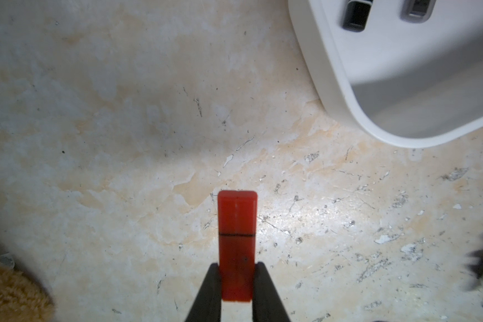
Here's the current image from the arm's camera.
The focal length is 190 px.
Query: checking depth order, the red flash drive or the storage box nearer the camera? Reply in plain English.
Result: Weighing the red flash drive against the storage box for camera distance, the nearer is the red flash drive.
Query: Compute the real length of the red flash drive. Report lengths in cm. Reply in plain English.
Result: The physical length of the red flash drive comes to roughly 4.7 cm.
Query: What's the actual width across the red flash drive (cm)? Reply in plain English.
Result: A grasp on the red flash drive requires a jaw opening of about 1.5 cm.
